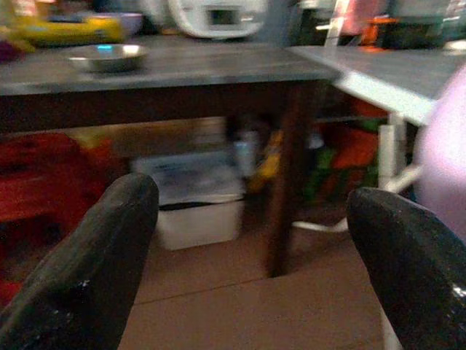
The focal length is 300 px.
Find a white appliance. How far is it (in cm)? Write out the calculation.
Pixel: (202, 18)
Edges: (174, 19), (265, 19)
Span in the image = 265 − 174 = 91 px
True span ≈ 27.6 cm
Distance from the camera = focal length × true span / span in the image = 300 × 27.6 / 91 = 91.0 cm
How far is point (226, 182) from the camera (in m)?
1.023
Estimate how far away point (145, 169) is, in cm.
109.3
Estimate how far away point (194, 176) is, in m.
1.050
